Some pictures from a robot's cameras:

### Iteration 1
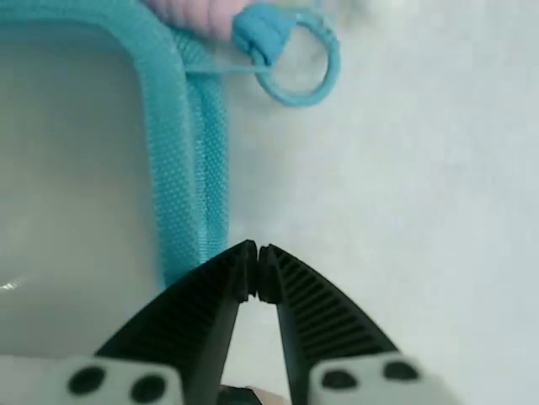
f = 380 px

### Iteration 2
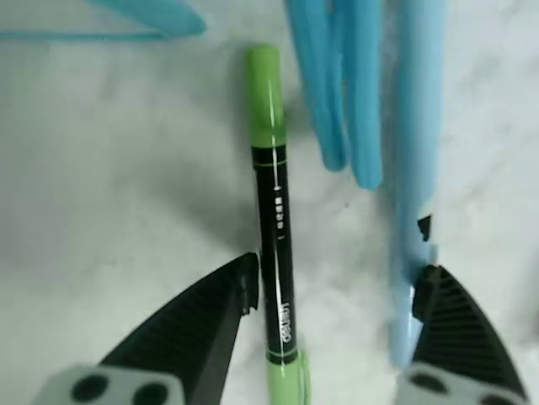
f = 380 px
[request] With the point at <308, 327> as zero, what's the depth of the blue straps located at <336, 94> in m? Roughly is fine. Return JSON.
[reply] {"estimate_m": -0.04}
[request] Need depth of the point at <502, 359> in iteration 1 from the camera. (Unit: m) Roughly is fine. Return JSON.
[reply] {"estimate_m": 0.18}
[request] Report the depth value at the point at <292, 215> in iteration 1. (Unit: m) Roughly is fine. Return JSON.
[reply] {"estimate_m": 0.15}
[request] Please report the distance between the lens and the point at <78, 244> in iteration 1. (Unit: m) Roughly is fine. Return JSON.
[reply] {"estimate_m": 0.16}
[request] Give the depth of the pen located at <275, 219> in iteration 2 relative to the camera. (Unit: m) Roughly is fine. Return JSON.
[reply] {"estimate_m": 0.13}
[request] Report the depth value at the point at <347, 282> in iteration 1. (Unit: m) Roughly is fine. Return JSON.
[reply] {"estimate_m": 0.16}
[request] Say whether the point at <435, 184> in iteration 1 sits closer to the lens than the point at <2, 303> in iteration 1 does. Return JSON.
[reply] {"estimate": true}
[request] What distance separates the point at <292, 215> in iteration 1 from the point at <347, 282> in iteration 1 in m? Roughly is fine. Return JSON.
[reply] {"estimate_m": 0.04}
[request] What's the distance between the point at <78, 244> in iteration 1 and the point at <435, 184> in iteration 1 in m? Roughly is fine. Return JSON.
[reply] {"estimate_m": 0.14}
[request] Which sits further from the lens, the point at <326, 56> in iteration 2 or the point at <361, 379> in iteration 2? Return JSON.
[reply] {"estimate": "point at <361, 379> in iteration 2"}
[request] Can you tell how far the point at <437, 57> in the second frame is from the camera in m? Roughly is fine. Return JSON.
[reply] {"estimate_m": 0.11}
